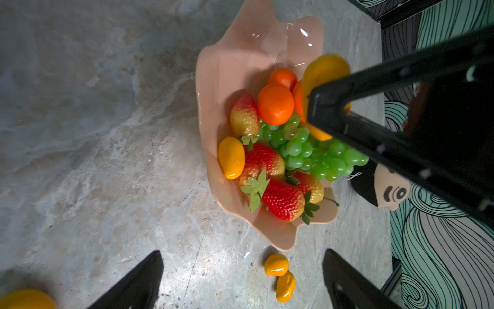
What's the hand-relative offset to the small yellow-orange oval fruit at <276, 262>, in meters?
Answer:
right: 0.047, then down: 0.143, then forward: 0.093
Is my hand nearer to the plush doll or to the longer yellow fruit at <230, 149>?
Answer:
longer yellow fruit
Along the approach axis, how far is the shell-shaped peach-pink fruit bowl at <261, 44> ahead of the jaws, in meters? Number only.
Answer:
0.173
Shift needed to aim at the shell-shaped peach-pink fruit bowl, excluding any forward motion, in meters?
Answer:
right: 0.021, then up: 0.107
